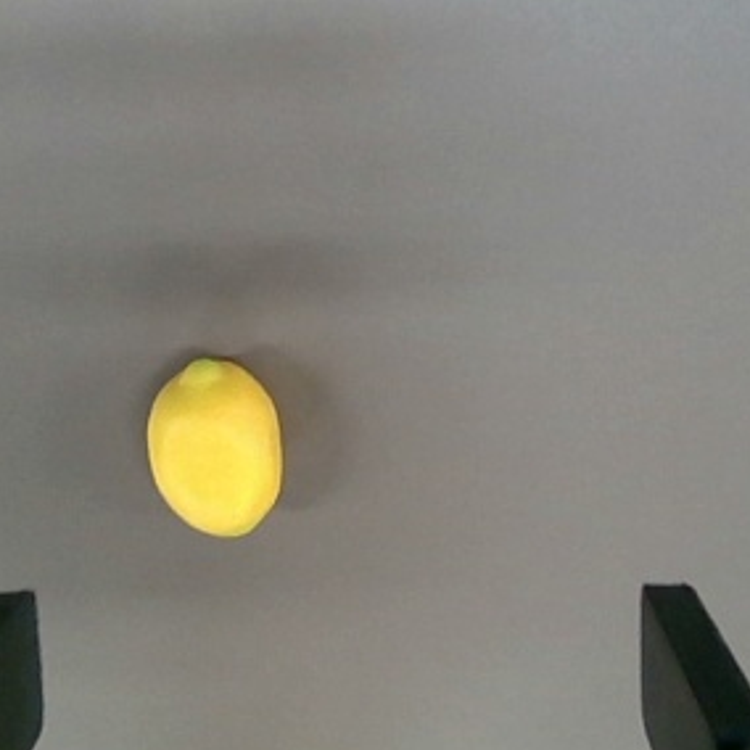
For the lemon, the width is 6.5 cm.
As far as I can tell, the lemon is 48.1 cm from the camera.
